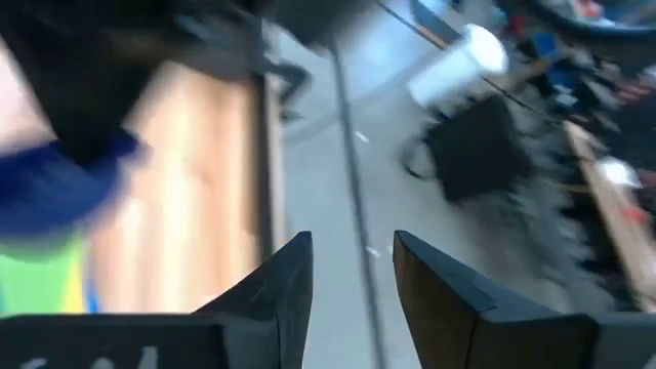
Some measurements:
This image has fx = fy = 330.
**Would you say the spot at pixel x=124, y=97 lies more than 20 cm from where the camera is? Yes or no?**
No.

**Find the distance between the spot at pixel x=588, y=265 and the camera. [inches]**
76.1 in.

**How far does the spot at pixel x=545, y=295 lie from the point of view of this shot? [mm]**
2707 mm.

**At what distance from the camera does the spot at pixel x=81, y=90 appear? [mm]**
118 mm.

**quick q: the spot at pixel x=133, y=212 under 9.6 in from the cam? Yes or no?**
No.

